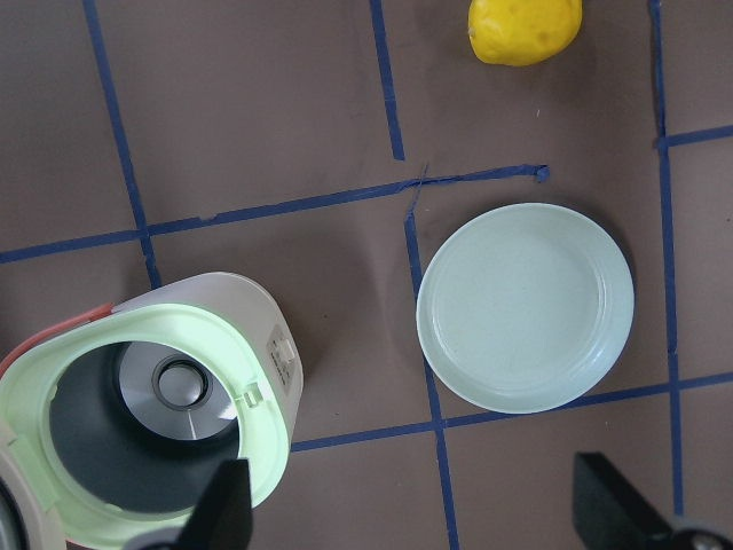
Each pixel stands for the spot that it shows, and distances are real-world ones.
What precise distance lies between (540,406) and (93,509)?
15.02 inches

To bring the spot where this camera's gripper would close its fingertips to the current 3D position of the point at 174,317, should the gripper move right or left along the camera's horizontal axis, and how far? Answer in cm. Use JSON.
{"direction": "left", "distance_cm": 13.6}

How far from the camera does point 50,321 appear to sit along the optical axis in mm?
506

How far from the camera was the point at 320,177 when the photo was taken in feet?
1.571

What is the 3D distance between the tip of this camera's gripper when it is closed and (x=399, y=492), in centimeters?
41.8

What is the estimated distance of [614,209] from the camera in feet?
1.597

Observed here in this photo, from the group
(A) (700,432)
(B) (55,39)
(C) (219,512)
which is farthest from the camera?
(A) (700,432)

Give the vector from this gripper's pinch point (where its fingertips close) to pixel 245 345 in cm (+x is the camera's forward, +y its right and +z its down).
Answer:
(18.6, -9.4, -1.2)

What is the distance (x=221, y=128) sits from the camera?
1.542ft

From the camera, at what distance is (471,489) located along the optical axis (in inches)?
21.39

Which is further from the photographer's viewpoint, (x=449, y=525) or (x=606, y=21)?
(x=449, y=525)

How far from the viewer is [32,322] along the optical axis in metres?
0.507

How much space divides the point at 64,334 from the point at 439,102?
34.5 cm

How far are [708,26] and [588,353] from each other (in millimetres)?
306

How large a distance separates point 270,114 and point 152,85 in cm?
10.5

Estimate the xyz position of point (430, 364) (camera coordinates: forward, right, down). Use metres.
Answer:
(0.488, 0.052, 0.086)

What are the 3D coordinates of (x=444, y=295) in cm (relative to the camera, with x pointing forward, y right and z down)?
(48.6, 6.6, 2.2)

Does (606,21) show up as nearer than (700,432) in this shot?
Yes

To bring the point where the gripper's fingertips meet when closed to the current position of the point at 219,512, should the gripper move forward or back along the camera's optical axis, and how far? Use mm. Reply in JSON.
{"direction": "back", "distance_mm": 43}

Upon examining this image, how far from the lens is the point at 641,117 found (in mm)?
470

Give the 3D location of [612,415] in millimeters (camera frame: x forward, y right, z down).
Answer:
(528, 238, 144)

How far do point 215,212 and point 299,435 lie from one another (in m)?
0.234

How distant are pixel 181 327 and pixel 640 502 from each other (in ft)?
0.916

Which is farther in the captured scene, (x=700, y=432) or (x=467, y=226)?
(x=700, y=432)

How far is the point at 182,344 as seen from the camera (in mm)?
325

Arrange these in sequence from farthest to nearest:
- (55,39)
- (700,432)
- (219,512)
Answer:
1. (700,432)
2. (55,39)
3. (219,512)

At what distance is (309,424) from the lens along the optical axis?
0.528 metres
